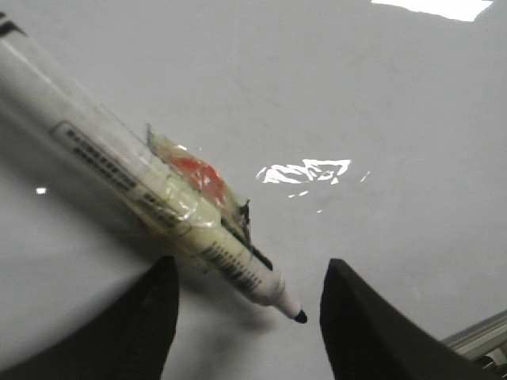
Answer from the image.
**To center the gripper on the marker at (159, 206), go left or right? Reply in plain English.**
To line up with the marker at (159, 206), the gripper must shift left.

